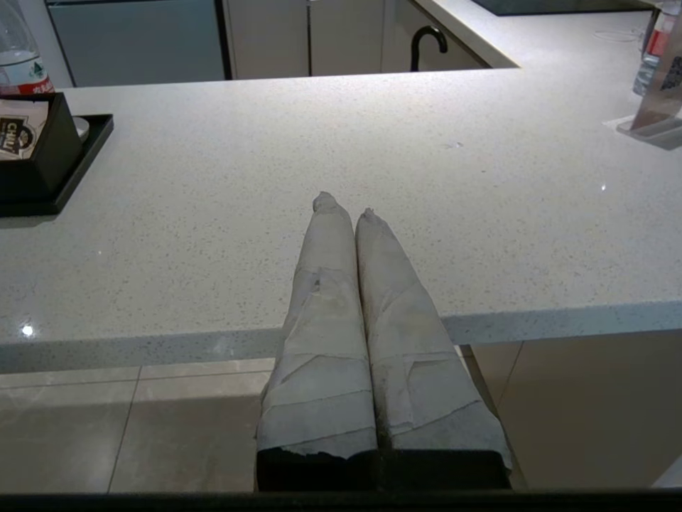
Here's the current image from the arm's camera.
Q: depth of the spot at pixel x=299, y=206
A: 493 millimetres
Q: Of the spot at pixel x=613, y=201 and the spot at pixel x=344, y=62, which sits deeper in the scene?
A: the spot at pixel x=344, y=62
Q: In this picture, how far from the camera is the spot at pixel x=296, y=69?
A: 2091 millimetres
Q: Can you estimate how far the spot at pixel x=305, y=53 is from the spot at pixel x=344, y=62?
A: 183 millimetres
